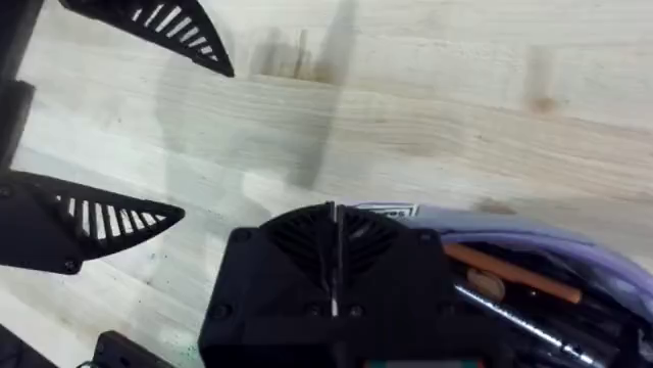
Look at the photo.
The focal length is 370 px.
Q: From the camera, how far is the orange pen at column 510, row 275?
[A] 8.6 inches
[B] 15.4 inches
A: [A]
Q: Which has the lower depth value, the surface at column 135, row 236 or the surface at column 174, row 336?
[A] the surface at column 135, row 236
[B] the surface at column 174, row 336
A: [A]
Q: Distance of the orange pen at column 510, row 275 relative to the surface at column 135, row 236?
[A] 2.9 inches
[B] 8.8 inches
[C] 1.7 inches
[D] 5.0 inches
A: [B]
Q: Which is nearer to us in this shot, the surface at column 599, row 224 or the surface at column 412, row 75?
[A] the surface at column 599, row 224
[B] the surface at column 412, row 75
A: [A]
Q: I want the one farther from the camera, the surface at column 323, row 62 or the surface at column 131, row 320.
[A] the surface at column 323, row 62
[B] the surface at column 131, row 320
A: [B]
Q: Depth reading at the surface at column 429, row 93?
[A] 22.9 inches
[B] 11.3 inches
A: [B]
